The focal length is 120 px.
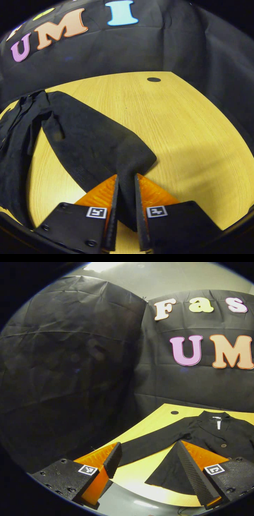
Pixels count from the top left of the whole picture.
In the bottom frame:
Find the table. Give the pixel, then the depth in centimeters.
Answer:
[137, 473], 24.7 centimeters

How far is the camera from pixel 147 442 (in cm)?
40.0

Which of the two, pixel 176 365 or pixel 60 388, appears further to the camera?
pixel 176 365

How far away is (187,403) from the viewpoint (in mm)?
833

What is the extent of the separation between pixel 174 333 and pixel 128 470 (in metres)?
1.10

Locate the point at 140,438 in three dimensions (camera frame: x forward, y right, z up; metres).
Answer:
(0.433, 0.049, -0.238)

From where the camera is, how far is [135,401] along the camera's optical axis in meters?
1.15

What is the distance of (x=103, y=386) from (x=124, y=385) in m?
0.25

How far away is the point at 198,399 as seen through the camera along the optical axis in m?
0.76

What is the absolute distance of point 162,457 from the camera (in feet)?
1.00

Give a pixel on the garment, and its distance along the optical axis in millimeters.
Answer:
[221,438], 294 millimeters

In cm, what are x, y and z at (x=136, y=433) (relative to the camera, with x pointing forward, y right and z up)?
(47.1, 3.3, -22.9)

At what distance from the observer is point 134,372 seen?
3.579ft

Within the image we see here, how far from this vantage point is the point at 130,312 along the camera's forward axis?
0.85 metres

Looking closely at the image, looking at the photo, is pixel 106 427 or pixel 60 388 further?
pixel 106 427

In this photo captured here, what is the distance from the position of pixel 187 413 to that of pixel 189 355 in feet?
1.74

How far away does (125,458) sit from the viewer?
1.060ft

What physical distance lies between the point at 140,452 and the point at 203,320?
1077mm
